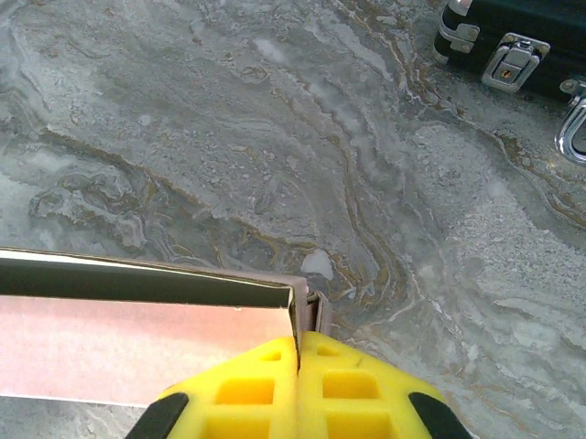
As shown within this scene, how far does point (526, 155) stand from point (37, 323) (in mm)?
277

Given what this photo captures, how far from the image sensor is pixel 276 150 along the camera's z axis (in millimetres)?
262

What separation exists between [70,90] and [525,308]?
37.8 cm

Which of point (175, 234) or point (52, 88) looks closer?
point (175, 234)

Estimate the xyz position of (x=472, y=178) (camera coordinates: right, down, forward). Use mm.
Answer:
(120, -28, 238)

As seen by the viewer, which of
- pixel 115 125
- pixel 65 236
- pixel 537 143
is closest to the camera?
pixel 537 143

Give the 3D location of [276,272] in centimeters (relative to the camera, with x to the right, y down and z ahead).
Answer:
(-1.1, 3.4, 23.6)

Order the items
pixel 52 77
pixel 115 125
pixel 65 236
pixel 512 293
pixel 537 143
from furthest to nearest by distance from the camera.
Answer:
pixel 52 77, pixel 115 125, pixel 65 236, pixel 537 143, pixel 512 293

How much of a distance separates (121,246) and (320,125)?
0.168 metres

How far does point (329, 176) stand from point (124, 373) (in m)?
0.184

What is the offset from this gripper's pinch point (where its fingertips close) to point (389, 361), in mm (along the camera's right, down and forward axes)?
(56, 49, 119)

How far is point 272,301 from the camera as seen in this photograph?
3.60 inches

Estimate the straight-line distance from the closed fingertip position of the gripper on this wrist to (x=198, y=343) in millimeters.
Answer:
27

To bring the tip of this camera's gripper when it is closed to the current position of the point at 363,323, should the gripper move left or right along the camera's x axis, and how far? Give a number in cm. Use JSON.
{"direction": "right", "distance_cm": 4.2}

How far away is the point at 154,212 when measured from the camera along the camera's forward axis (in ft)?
0.848

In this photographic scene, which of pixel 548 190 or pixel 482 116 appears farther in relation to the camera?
pixel 482 116

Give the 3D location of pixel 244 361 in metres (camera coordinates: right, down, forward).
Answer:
(-0.011, 0.031, 0.077)

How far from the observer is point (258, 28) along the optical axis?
0.972 feet

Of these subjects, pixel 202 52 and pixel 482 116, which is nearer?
pixel 482 116

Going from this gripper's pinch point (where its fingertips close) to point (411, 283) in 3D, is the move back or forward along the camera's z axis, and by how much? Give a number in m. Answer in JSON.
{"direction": "forward", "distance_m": 0.130}

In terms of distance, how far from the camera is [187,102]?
28.3cm

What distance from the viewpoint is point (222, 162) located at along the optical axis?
26.4 centimetres

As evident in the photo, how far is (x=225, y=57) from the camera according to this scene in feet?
0.957

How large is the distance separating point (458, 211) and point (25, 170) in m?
0.328

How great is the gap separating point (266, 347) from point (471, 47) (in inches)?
9.39

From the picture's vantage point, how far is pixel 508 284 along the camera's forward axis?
21.6cm

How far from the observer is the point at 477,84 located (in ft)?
0.845
